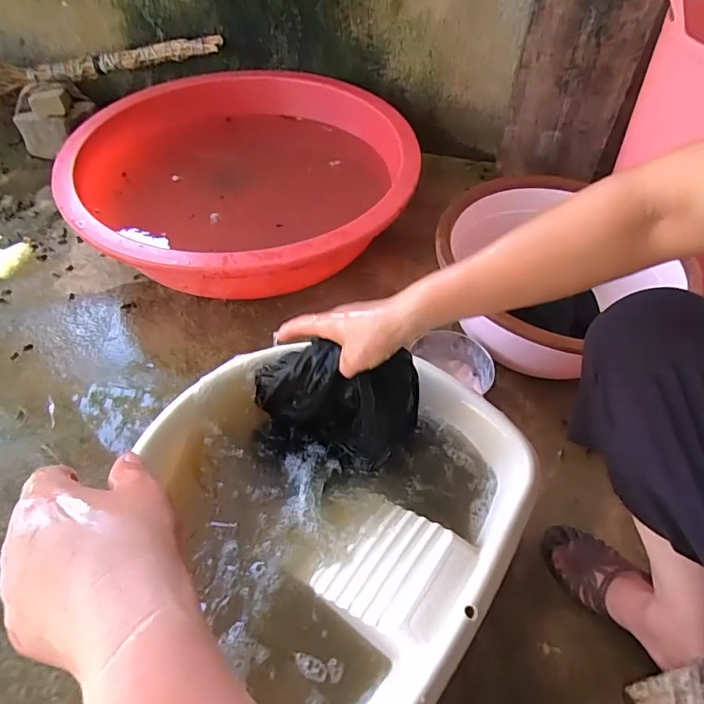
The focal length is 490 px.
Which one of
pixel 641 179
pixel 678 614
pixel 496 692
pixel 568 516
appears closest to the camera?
pixel 641 179

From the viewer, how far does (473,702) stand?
21.70 inches

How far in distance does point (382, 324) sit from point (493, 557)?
0.839 ft

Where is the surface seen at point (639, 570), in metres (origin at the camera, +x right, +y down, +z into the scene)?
(0.358, 0.272, 0.605)

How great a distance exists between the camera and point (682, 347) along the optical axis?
413mm

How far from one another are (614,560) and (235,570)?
465 millimetres

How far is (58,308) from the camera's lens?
896 mm

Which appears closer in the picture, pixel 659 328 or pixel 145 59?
pixel 659 328

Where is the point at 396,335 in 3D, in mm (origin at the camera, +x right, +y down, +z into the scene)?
(39, -14, 426)

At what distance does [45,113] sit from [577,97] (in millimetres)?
1173

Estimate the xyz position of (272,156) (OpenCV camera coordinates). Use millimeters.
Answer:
(-191, -470, 1170)

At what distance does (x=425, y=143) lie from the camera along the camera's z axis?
48.32 inches

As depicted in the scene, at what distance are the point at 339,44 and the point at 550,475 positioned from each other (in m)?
1.002

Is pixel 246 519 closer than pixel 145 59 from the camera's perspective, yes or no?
Yes

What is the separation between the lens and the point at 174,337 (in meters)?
0.857

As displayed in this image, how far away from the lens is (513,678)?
0.566m

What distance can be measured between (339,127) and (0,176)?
2.635ft

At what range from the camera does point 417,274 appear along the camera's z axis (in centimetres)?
98.4

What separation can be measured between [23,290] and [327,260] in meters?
0.595

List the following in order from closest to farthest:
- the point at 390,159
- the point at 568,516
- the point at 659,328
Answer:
the point at 659,328
the point at 568,516
the point at 390,159

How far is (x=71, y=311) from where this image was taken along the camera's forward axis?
886 mm

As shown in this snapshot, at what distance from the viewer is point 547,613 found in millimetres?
608

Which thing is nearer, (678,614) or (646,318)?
(646,318)
